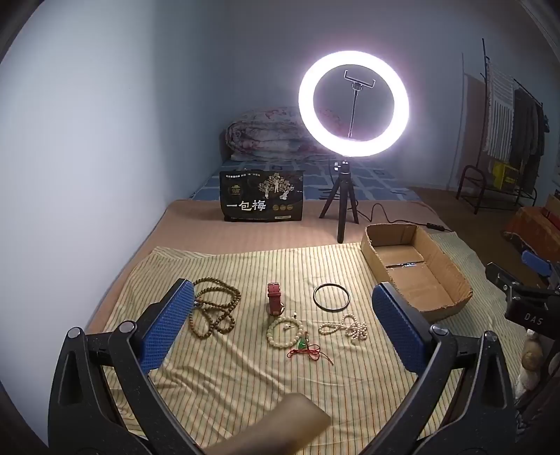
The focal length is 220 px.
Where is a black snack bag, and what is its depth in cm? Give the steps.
Location: (260, 196)
Opposite edges: (219, 195), (303, 195)
Apparent span = 303 - 219 = 84 px
Real span ≈ 23.6 cm
Depth = focal length * real span / apparent span = 220 * 23.6 / 84 = 61.8 cm
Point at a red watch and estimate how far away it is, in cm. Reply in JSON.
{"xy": [275, 298], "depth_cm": 32.5}
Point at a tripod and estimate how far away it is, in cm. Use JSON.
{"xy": [353, 109], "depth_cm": 42.4}
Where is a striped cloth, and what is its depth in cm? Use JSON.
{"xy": [227, 368], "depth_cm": 25.8}
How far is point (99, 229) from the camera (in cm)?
35.1
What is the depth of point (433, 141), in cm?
158.0
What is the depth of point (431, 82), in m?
1.29
